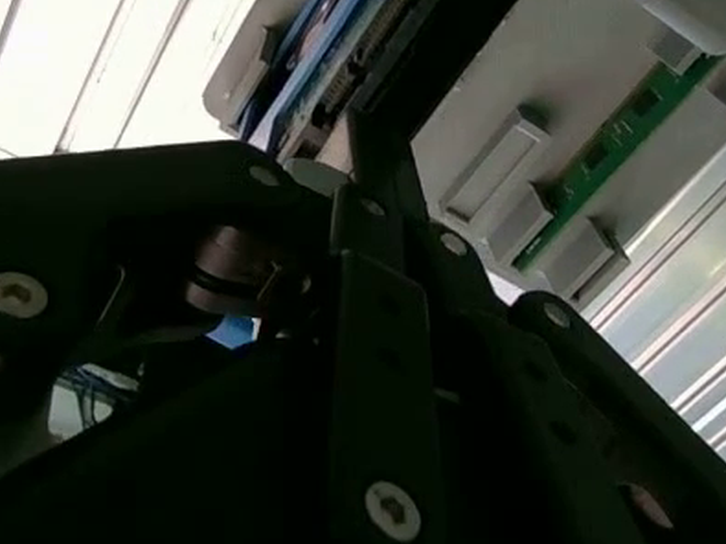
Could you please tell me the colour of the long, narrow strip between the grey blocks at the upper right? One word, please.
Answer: Green
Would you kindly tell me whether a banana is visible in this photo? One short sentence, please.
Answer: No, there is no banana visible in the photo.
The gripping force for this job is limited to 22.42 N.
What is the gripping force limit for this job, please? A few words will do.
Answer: 22.42 N
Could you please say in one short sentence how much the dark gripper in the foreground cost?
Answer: I'm afraid the photo can't tell me what the gripper cost.
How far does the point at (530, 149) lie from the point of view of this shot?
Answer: Approximately 12.4 in.
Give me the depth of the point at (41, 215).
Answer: 3.4 in from the camera.
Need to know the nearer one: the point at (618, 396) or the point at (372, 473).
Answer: I'd say the point at (372, 473).
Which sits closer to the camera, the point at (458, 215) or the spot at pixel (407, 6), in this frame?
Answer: The spot at pixel (407, 6), I think.
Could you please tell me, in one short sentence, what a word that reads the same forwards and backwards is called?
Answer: A word that reads the same forwards and backwards is called a palindrome.
